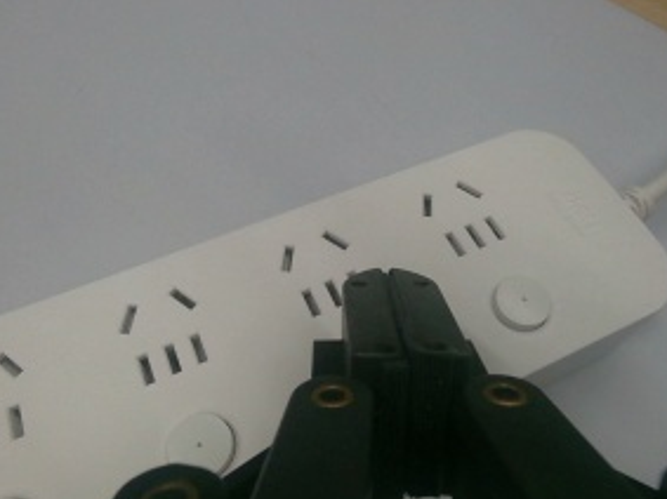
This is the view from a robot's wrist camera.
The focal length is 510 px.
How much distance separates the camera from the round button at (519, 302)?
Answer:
Around 13 cm.
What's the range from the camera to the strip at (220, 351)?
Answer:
Somewhere near 12 cm.
